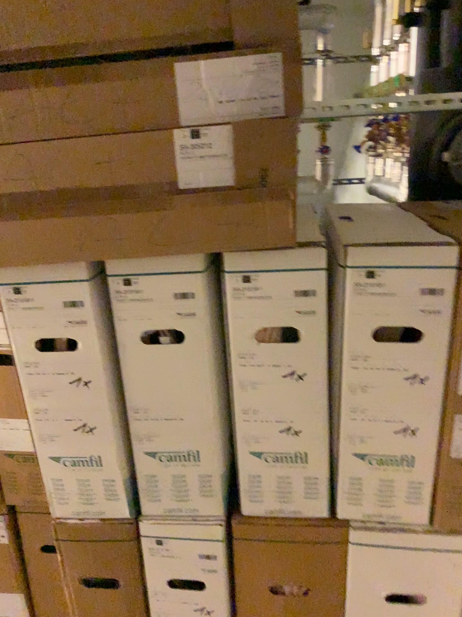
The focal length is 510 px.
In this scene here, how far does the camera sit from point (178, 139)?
0.86 metres

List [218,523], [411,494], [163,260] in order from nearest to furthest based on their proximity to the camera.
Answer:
[163,260], [411,494], [218,523]

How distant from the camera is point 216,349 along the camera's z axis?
3.46 feet

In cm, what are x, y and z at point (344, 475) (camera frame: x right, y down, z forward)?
(24, 37, 109)

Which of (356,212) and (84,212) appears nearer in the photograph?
(84,212)

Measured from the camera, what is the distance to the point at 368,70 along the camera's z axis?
10.2ft

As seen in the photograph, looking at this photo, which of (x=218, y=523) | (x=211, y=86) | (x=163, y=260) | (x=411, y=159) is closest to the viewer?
(x=211, y=86)

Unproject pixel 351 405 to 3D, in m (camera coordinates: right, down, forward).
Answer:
(0.25, 0.21, 1.05)

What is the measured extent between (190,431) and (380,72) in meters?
2.72

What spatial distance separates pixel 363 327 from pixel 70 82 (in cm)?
69

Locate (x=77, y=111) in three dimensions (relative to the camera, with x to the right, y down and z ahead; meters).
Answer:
(-0.26, -0.32, 0.87)

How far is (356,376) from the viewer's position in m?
1.03

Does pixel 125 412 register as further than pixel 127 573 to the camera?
No

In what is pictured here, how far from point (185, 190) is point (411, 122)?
3.52ft

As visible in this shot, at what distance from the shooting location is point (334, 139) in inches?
127

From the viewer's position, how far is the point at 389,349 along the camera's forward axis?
1.01m

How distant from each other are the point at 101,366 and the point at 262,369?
1.10ft

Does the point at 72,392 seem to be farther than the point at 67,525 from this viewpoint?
No

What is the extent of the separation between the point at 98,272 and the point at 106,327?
0.12 meters

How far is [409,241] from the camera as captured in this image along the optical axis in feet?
3.23

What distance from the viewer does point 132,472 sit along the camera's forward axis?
116 cm

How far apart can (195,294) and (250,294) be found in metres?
0.11

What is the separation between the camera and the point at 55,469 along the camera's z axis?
117 centimetres
